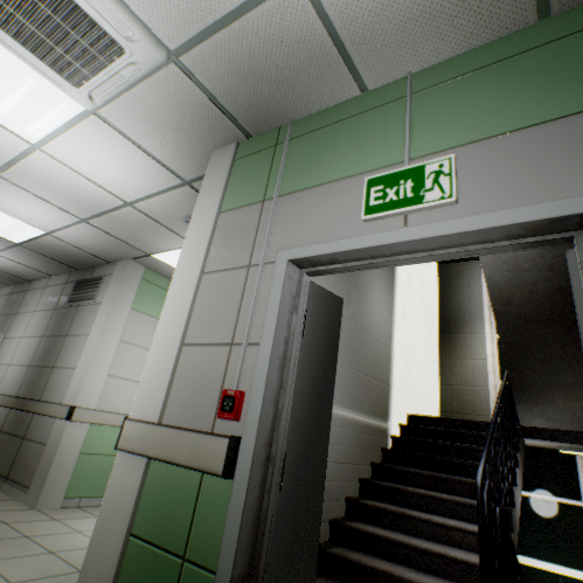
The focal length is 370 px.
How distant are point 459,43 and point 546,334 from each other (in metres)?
3.15

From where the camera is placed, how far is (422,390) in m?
6.51

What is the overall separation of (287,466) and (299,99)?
2.29 m

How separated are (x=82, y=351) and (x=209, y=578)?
15.3 feet

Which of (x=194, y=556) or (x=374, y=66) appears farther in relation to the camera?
(x=374, y=66)

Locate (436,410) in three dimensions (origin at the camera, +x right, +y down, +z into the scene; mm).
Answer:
(2705, 2185, 7061)

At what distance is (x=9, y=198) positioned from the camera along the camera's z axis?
14.9ft

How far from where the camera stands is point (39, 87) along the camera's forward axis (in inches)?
110

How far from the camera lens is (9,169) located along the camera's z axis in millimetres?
3955

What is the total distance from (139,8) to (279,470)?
8.76 ft

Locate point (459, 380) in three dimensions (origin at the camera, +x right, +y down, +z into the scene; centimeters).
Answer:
(322, 167, 718)

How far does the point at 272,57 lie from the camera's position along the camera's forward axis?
87.9 inches

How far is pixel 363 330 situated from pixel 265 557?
3285 millimetres

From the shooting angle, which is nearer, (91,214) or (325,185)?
(325,185)

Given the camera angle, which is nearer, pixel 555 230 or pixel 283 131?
pixel 555 230

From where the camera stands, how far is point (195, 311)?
2493mm

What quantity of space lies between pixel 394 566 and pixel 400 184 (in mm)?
3122

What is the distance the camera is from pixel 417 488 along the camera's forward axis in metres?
4.11

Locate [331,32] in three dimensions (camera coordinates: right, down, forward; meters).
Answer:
(0.23, -1.50, 2.03)

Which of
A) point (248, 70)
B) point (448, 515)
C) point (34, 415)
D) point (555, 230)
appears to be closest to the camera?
point (555, 230)

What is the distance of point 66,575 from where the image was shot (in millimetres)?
3073

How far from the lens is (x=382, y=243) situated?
1.82 m

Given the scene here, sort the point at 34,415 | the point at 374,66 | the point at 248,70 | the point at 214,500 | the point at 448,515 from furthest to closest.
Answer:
the point at 34,415, the point at 448,515, the point at 248,70, the point at 374,66, the point at 214,500
